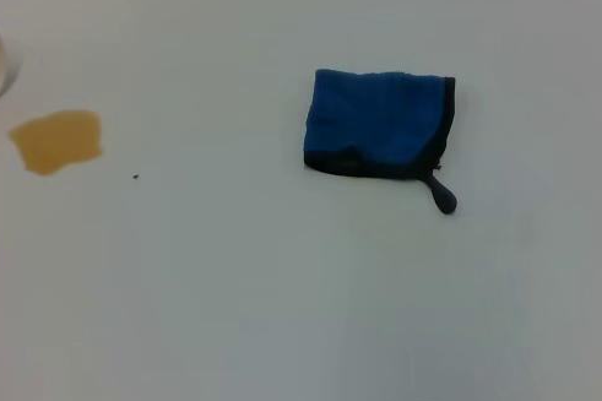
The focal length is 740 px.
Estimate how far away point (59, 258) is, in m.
0.56
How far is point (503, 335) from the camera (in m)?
0.52
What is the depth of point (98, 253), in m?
0.56
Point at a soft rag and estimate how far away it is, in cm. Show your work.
Location: (379, 123)
Edges: (306, 132), (445, 145)
Apparent span = √((445 - 306)² + (145 - 132)²) = 140 px
Real span ≈ 11.2 cm
Depth = focal length · real span / apparent span = 740 · 11.2 / 140 = 59.2 cm
